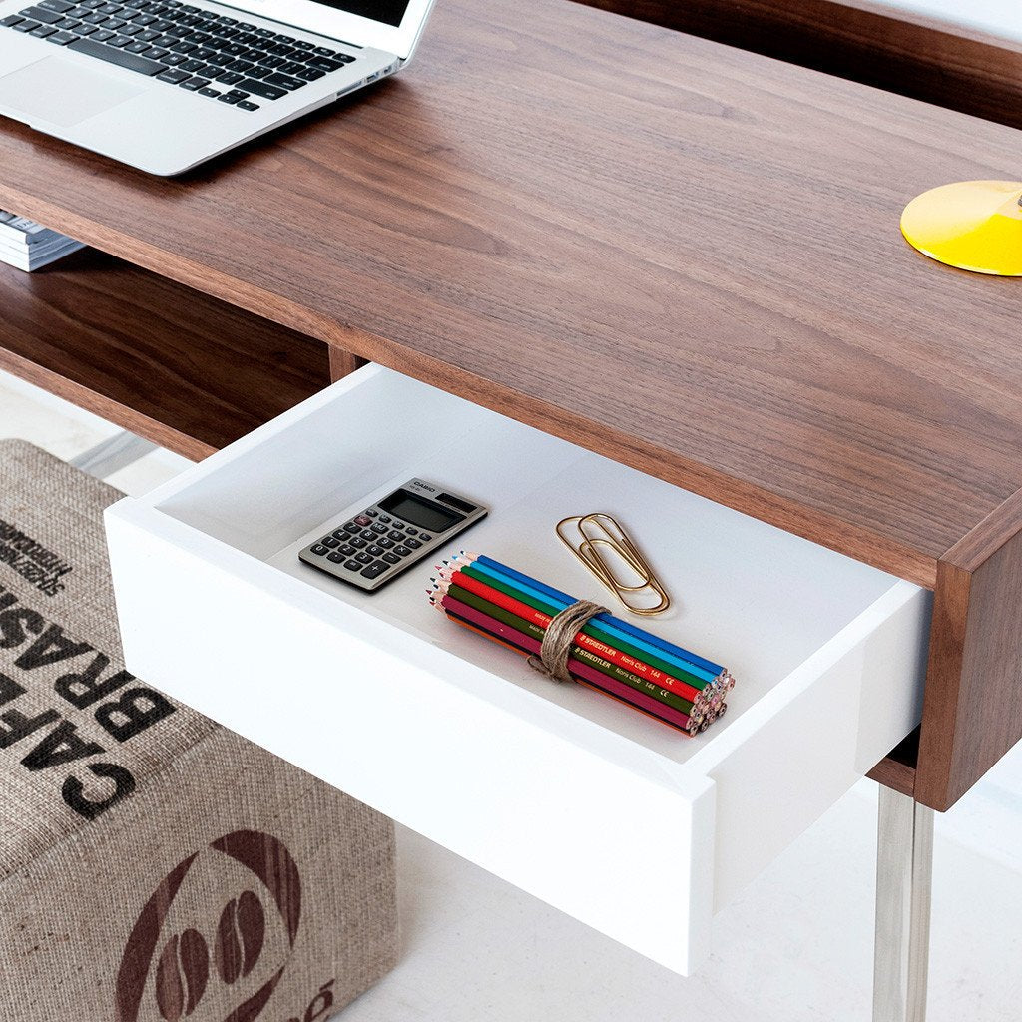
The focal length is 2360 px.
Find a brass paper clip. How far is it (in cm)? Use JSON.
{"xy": [625, 551], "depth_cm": 133.6}
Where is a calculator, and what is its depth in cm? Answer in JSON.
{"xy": [392, 535], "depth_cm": 135.7}
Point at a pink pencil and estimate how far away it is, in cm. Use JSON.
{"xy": [573, 666], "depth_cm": 123.9}
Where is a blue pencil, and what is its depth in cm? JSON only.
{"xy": [604, 621], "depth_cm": 124.5}
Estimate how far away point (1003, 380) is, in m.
1.231
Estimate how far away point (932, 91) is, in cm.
163.6
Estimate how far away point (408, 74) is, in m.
1.599
